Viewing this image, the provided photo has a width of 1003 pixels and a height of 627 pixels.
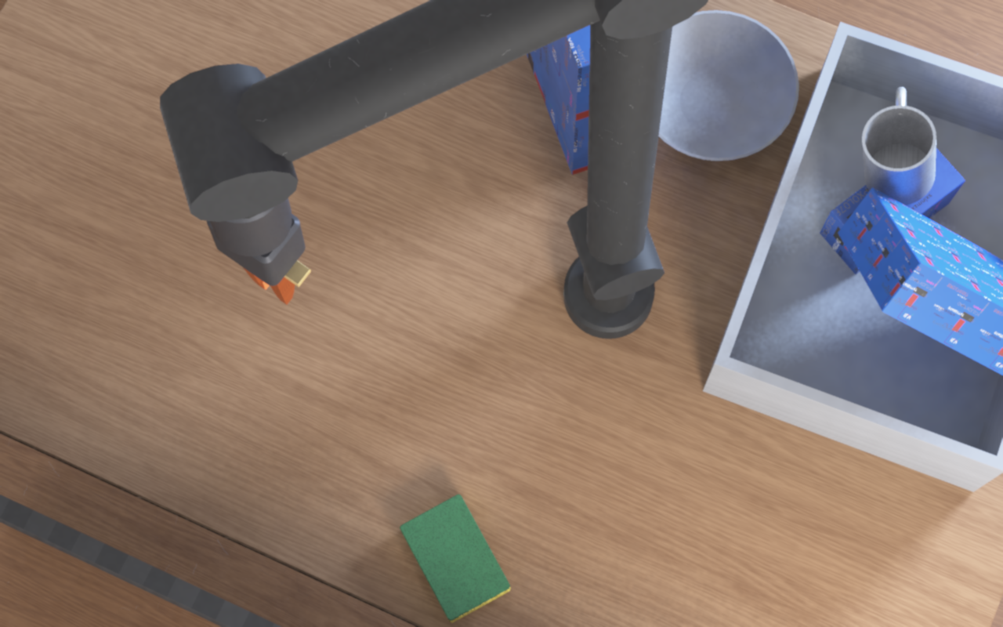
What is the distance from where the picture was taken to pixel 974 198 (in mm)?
1806

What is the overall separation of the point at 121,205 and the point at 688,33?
26.03 inches

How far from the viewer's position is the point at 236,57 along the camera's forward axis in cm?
187.4

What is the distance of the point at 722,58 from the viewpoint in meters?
1.853

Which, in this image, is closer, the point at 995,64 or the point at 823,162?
the point at 823,162

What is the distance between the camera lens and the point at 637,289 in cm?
164.1

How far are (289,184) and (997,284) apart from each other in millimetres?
834

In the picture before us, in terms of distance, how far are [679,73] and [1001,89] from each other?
35.0cm

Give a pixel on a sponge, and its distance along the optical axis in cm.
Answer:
(455, 558), 168.4 cm

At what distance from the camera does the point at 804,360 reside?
1760mm

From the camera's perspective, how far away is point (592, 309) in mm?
1747

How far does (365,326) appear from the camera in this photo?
5.852ft

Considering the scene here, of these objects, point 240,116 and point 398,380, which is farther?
point 398,380

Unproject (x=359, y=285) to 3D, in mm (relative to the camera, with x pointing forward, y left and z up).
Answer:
(1796, 156, 30)

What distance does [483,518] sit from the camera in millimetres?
1724

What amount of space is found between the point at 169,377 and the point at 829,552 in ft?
2.376

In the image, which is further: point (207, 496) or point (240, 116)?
point (207, 496)

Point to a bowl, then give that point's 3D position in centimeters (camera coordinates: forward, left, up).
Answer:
(726, 87), at (184.7, -25.3, 25.4)

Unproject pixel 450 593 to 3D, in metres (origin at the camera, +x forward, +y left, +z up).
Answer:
(1.675, 0.052, -0.286)
